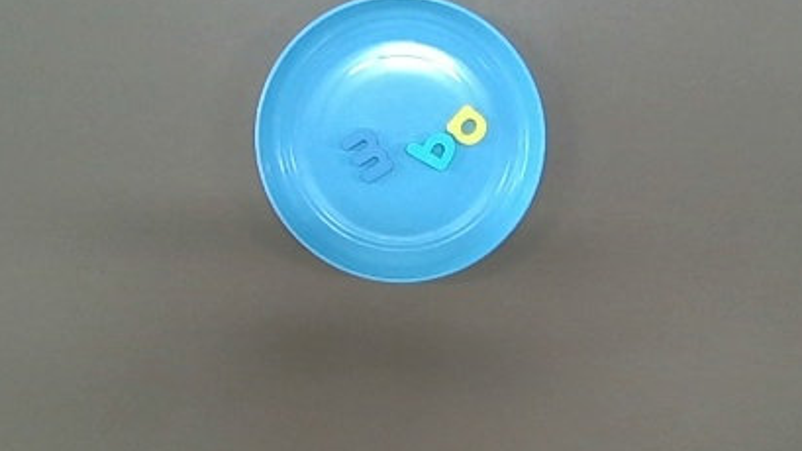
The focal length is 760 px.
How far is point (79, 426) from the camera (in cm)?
57.4
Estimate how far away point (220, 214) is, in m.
0.548
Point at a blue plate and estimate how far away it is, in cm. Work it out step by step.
Position in the image: (402, 110)
Edges: (255, 138), (544, 138)
Apparent span = 544 − 255 = 289 px
Physical span ≈ 19.7 cm
Distance from the camera = focal length × physical span / apparent span = 760 × 19.7 / 289 = 51.8 cm
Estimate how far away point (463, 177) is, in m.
0.543
